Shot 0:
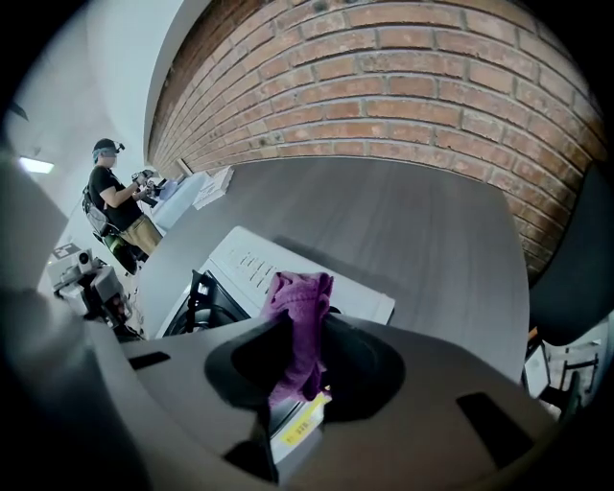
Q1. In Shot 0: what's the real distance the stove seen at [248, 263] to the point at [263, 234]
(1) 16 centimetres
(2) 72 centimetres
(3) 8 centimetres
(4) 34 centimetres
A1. 1

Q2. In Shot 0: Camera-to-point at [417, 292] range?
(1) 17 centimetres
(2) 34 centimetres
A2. 1

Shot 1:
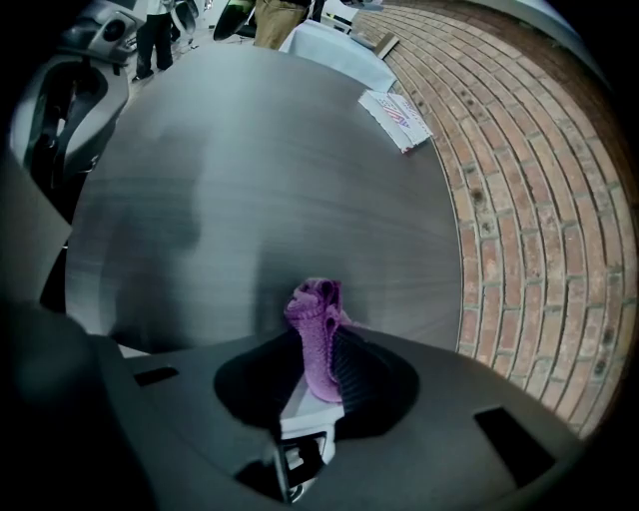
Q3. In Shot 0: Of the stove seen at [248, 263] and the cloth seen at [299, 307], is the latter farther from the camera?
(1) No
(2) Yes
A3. 1

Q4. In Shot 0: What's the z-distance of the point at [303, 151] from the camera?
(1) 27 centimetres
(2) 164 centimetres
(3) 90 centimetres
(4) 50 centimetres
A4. 4

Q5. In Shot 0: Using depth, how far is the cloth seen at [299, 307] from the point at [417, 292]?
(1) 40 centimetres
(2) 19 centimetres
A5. 2

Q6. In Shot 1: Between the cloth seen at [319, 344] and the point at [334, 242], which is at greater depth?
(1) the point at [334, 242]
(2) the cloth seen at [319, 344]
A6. 1

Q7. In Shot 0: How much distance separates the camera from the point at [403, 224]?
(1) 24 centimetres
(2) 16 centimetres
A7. 1

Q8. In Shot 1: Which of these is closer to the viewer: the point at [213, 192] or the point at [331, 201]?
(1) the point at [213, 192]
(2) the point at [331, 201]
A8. 1

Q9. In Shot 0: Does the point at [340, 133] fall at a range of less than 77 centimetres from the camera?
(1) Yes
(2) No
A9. 1

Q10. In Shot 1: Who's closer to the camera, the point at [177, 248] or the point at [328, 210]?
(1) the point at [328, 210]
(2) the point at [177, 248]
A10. 2

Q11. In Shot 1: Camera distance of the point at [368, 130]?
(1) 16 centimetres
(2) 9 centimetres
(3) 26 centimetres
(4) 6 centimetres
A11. 3

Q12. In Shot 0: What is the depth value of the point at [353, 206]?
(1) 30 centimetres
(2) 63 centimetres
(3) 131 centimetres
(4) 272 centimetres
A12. 1

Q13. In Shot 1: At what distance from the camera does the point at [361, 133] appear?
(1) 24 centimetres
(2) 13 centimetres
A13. 1

